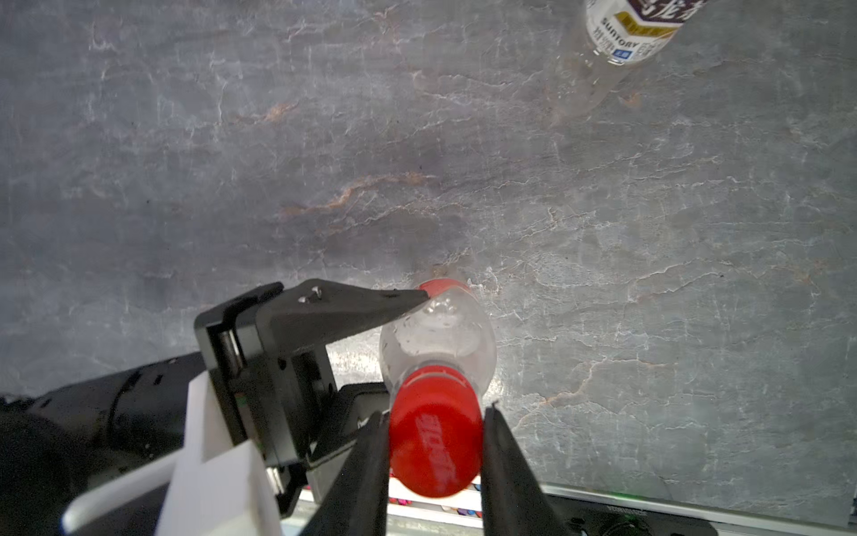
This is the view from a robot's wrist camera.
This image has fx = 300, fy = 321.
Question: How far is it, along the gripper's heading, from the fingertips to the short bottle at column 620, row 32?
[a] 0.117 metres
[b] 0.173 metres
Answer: b

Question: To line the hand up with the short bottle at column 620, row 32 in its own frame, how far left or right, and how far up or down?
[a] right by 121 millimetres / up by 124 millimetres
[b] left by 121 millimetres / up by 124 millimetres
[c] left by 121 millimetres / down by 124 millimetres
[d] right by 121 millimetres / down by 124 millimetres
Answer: a

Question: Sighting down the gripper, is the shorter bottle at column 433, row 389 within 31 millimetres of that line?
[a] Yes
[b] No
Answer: a

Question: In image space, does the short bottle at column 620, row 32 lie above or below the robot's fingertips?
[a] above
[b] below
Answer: a

